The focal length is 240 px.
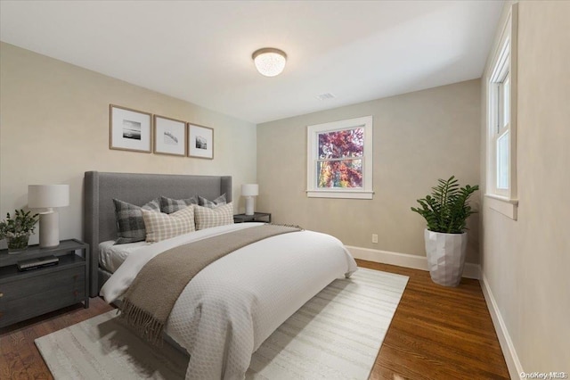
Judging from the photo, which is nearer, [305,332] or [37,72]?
[305,332]

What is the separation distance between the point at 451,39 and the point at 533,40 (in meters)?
1.10

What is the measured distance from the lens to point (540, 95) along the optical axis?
1.14 m

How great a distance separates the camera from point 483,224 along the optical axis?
8.80 feet

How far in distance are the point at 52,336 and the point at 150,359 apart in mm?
900

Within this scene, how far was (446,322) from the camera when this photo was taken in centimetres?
205

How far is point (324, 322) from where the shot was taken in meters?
2.05

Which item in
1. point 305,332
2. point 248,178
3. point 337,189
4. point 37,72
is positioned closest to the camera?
point 305,332

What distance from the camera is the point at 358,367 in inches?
60.9

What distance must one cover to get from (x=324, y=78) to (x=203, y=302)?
2683 millimetres

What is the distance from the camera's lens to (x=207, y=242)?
2.13 meters

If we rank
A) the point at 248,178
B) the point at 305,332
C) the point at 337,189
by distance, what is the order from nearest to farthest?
the point at 305,332 → the point at 337,189 → the point at 248,178

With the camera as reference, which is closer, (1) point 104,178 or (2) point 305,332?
(2) point 305,332

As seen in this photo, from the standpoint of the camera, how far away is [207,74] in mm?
2803

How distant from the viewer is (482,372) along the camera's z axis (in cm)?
150

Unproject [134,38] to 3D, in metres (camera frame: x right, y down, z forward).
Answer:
(-1.32, -1.33, 2.12)

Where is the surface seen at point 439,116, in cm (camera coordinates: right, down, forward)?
(203, -96, 317)

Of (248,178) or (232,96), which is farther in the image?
(248,178)

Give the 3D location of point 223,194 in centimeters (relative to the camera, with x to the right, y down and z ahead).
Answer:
(-103, 8, 402)

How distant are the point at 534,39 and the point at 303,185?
3.37 meters

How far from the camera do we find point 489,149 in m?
2.42

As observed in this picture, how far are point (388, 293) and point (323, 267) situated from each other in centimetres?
91

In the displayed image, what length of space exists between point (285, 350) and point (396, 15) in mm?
2613
